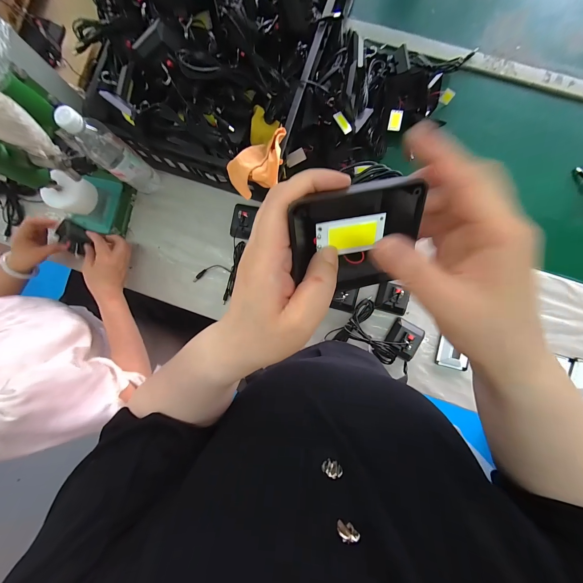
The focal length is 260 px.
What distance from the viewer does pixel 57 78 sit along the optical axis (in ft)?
1.542

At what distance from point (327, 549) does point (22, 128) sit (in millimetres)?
580

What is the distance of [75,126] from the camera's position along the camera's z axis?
415 mm

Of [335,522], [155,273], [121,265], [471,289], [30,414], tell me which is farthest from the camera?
[155,273]

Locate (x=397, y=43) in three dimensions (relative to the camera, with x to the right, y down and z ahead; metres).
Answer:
(0.249, -0.582, 0.604)

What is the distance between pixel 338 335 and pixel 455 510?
41.4cm

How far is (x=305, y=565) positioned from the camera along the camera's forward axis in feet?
0.438

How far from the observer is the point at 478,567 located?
143 mm

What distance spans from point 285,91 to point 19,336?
66.7 cm

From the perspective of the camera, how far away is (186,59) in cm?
41.2

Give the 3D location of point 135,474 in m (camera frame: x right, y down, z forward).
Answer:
(-0.109, 0.128, 0.181)

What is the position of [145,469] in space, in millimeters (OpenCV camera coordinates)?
(-105, 128, 185)

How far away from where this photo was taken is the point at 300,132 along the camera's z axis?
0.560 metres

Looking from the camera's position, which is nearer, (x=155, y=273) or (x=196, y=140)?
(x=196, y=140)

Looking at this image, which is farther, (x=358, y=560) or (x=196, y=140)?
(x=196, y=140)

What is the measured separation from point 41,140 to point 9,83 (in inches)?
4.76

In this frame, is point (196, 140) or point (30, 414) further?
point (196, 140)

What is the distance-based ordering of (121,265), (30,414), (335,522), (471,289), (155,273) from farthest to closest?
(155,273), (121,265), (30,414), (335,522), (471,289)

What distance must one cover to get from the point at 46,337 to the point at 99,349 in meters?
0.105

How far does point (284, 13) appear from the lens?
1.365 ft

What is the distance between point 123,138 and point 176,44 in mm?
201

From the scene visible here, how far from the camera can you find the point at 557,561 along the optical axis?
15.2cm

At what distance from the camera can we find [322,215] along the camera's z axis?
15.9 centimetres
